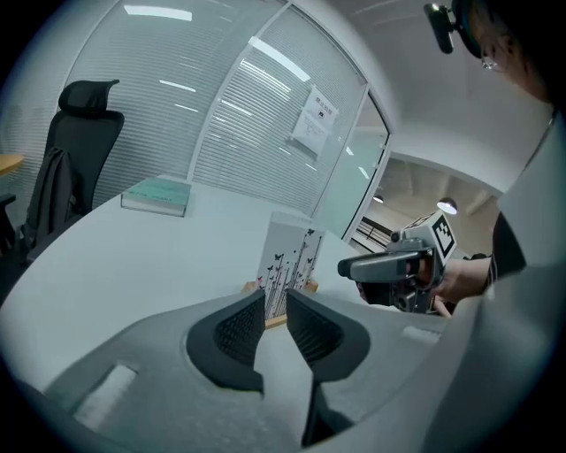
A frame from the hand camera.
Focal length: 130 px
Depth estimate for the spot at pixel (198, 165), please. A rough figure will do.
about 0.68 metres
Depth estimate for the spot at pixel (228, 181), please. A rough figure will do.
about 0.81 metres
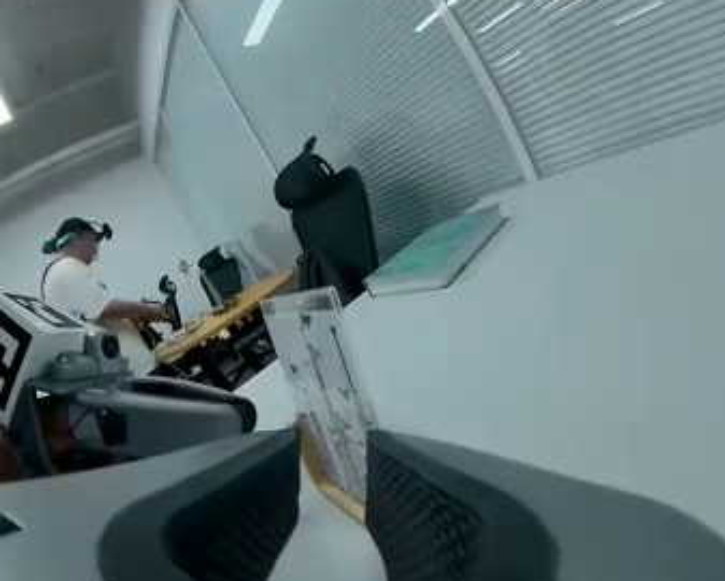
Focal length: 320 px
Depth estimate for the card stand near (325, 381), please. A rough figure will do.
about 0.16 metres
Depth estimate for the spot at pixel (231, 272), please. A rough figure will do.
about 2.77 metres
